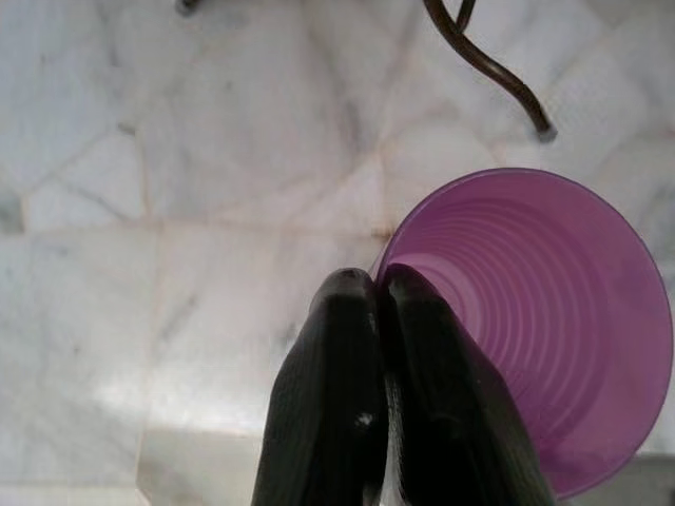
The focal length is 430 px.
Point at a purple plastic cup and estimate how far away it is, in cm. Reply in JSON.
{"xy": [546, 276], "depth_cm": 13.6}
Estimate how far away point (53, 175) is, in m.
0.679
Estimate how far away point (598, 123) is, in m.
0.748
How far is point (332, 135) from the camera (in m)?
0.695
